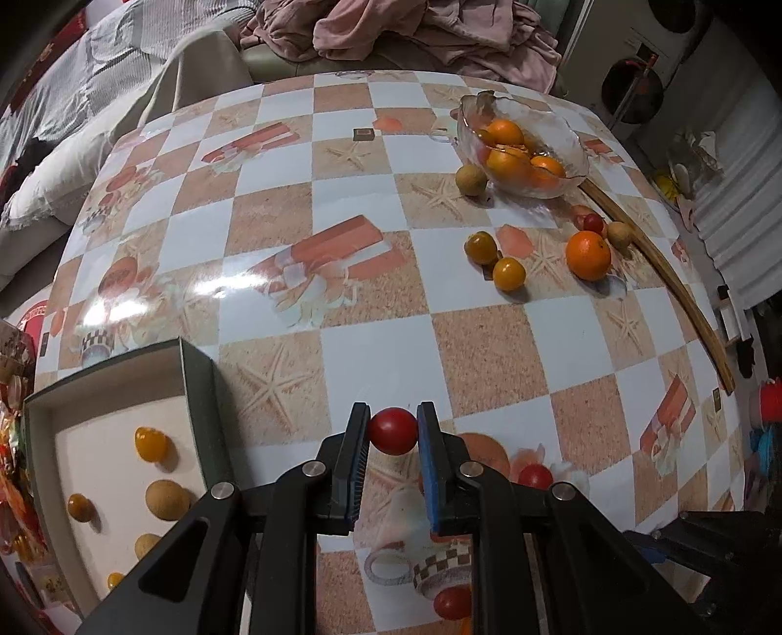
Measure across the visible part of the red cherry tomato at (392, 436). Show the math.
Physical span ≈ 1.9 cm
Edge pixels: (392, 407), (392, 455)
Span in the image = 455 − 407 = 48 px
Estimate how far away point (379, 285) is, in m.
0.183
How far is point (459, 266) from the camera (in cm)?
19.3
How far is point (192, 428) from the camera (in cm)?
11.1
